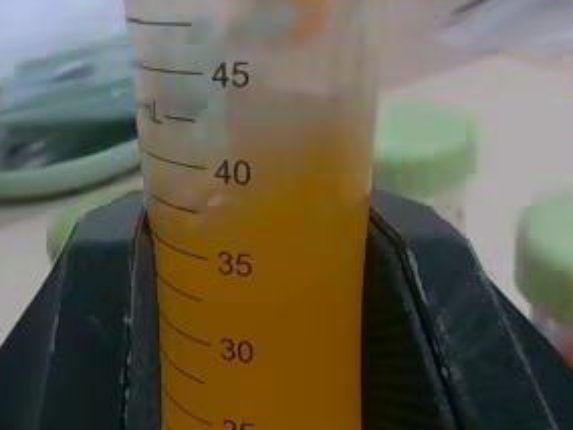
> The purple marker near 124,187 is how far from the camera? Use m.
I can't tell, because I don't see any purple marker.
> Please give distance of the yellow-orange test tube near 259,344 from point 559,79. Use m.
around 0.458 metres
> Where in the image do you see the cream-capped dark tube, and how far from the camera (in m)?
The camera can't see the cream-capped dark tube from here.
> Does point 182,5 fall at a range of less than 0.2 metres from the camera?
yes
> I'd like the distance from the camera to point 442,45. Use m.
around 0.577 metres
